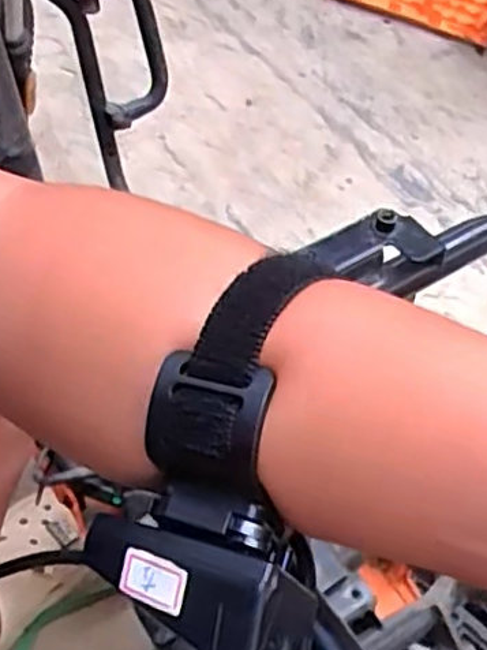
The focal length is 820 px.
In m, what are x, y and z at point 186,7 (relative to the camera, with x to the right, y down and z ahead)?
(-0.105, -0.579, 1.459)

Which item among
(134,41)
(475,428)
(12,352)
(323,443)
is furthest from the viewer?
(134,41)

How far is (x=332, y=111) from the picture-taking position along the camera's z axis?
137.9 centimetres

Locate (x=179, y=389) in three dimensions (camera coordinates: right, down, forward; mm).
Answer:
(-19, 19, 240)

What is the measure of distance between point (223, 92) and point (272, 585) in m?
1.221

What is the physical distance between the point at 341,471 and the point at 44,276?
0.411 feet

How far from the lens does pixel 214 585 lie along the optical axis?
0.234 metres

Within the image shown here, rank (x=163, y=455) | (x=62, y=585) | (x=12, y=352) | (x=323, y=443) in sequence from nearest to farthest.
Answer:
(x=323, y=443)
(x=163, y=455)
(x=12, y=352)
(x=62, y=585)

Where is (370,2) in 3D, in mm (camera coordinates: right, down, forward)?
(235, -598, 1487)

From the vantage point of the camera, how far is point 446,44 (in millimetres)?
1452

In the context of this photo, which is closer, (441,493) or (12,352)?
(441,493)

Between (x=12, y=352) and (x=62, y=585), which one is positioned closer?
(x=12, y=352)

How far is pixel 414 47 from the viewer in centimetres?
145.1

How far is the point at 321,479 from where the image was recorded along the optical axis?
226mm

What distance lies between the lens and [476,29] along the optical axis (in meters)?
1.468

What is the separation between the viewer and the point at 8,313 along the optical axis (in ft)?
0.938

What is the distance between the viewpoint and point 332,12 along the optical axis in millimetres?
1499

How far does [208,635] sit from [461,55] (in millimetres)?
1398

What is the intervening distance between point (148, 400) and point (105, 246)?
0.196ft

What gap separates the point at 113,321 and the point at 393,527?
0.108 metres

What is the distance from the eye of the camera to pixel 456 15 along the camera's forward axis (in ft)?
4.868

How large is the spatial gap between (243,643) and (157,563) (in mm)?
36

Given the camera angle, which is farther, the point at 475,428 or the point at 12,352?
the point at 12,352
